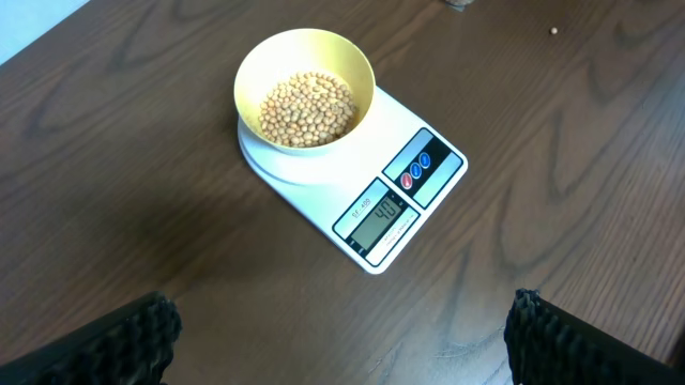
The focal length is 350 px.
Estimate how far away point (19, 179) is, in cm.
35.1
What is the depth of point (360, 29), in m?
0.419
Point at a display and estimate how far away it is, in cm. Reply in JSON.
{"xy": [377, 222], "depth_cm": 32.3}
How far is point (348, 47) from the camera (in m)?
0.309
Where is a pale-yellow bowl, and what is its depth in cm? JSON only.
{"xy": [301, 49], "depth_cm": 32.5}
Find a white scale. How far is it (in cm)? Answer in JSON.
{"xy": [367, 190], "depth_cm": 32.9}
